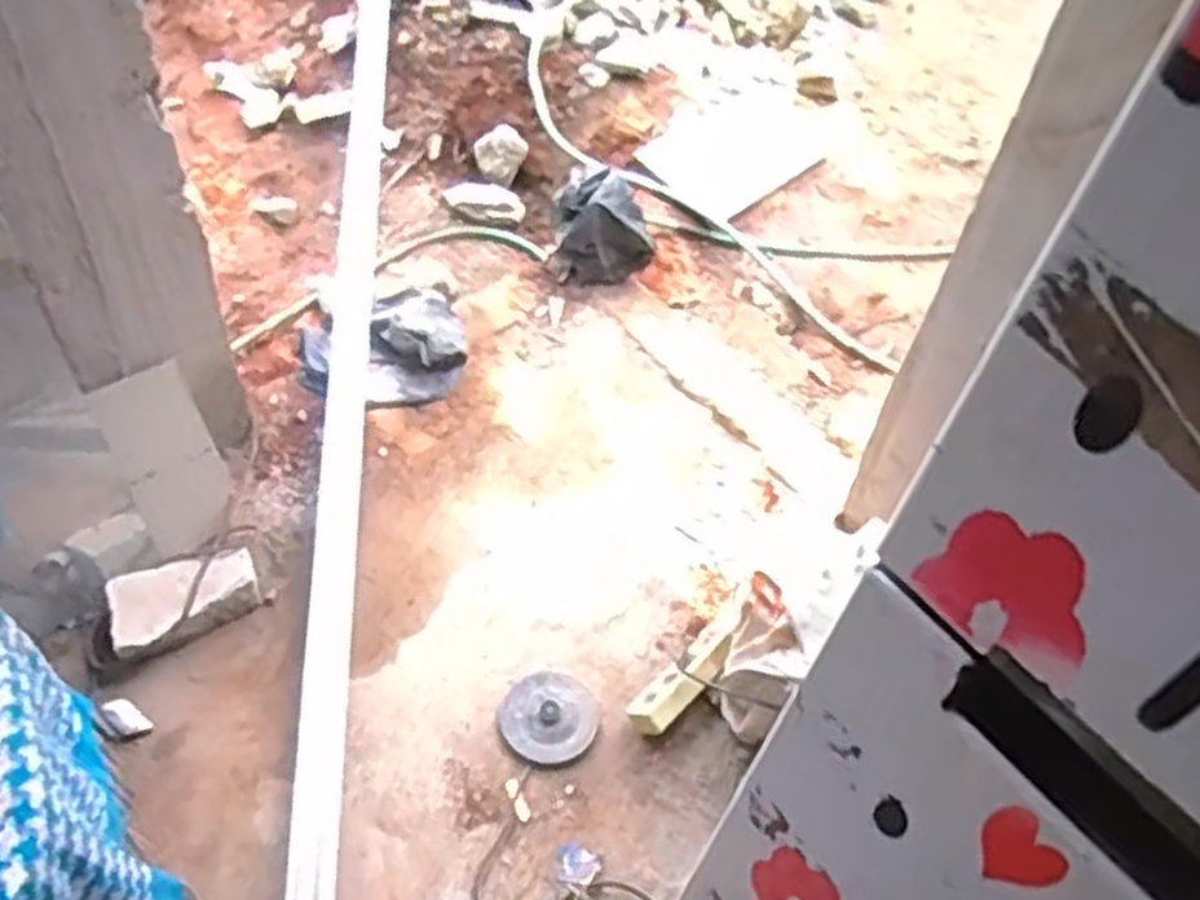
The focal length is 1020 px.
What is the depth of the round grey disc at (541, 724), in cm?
145.4
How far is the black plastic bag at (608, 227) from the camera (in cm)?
194.0
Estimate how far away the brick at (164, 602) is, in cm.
149.4
